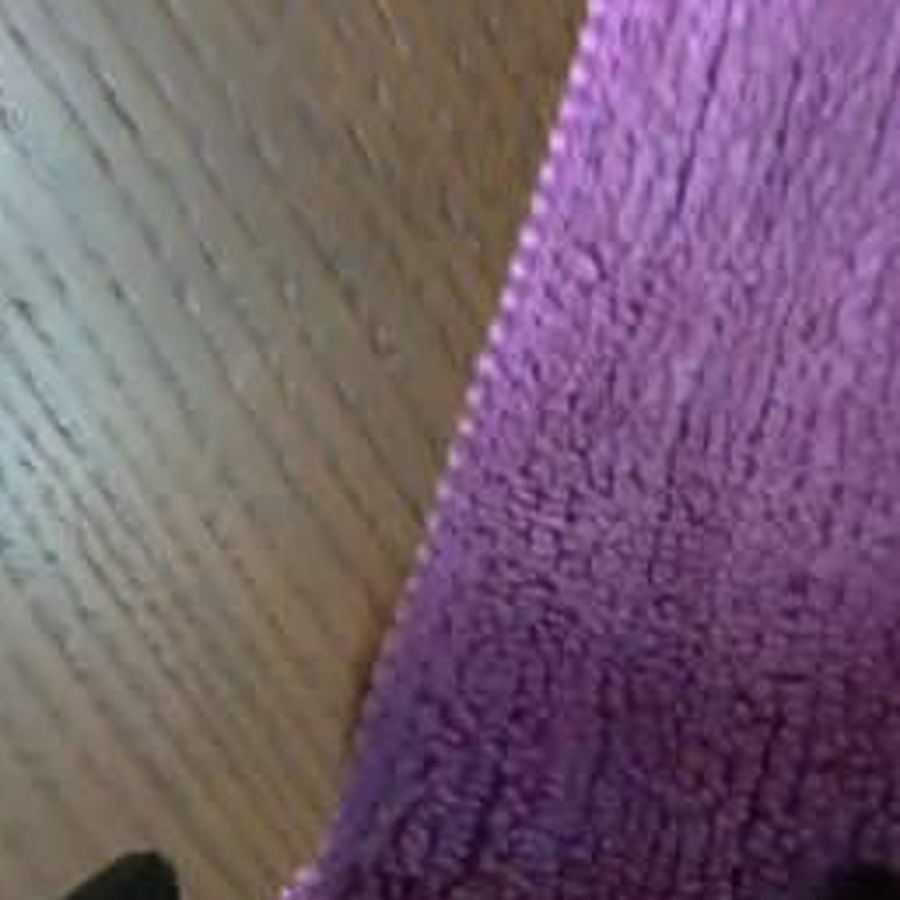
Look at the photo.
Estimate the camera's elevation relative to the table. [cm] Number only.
11
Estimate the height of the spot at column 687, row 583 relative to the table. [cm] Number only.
2
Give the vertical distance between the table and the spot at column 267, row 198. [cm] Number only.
0
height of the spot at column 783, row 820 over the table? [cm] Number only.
2
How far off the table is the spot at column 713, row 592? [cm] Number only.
2
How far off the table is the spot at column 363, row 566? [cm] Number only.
0
